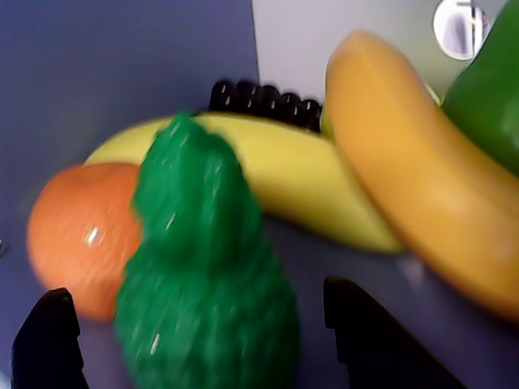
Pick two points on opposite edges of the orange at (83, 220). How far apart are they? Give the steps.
True span ≈ 4.8 cm
Opposite edges: (82, 166), (85, 316)
Span in pixels = √((85 − 82)² + (316 − 166)²) = 150 px
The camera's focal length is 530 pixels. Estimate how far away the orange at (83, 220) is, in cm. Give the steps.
Distance = focal length × true span ÷ span in pixels = 530 × 4.8 ÷ 150 = 17.0 cm
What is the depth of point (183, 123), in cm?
9.9
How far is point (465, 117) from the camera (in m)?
0.188
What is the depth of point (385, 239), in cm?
18.2
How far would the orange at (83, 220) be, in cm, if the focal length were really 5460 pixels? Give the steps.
Distance = focal length × true span ÷ span in pixels = 5460 × 4.8 ÷ 150 = 174.7 cm
